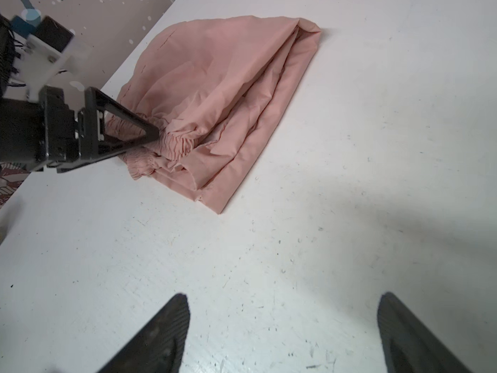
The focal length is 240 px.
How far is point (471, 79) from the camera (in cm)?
23.3
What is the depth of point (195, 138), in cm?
29.0
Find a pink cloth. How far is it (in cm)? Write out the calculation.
Position in the image: (236, 68)
Endpoints: (160, 181), (246, 16)
Apparent size = sqrt((246 - 160)**2 + (181 - 16)**2) = 186 px
Real size ~ 24.4 cm
Depth = focal length * real size / apparent size = 240 * 24.4 / 186 = 31.5 cm
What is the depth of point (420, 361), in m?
0.066
